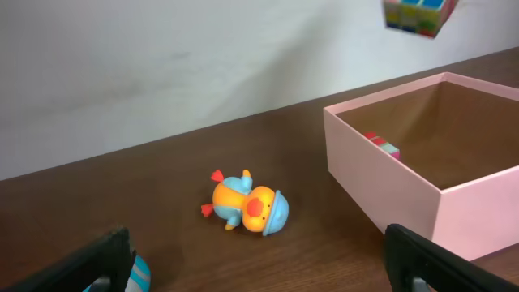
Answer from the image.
Input: how far sideways is the duck toy located at x=255, y=207 from the tool tip
Output: Left 6 mm
Input: Looking at this frame, should the TCP go left to align with the cube located at x=418, y=16?
(A) No
(B) Yes
Output: (A) No
Input: In the direction the gripper is pointing, how far off is the cube located at x=418, y=16?
(A) 362 mm
(B) 78 mm
(C) 130 mm
(D) 217 mm
Output: (D) 217 mm
Input: Along the approach axis, how far is the duck toy located at x=255, y=207 ahead of the jaws?
(A) 282 mm
(B) 494 mm
(C) 92 mm
(D) 161 mm
Output: (D) 161 mm
Input: Up or down in my own frame, to aim at the cube located at x=418, y=16?
(A) up
(B) down
Output: (A) up
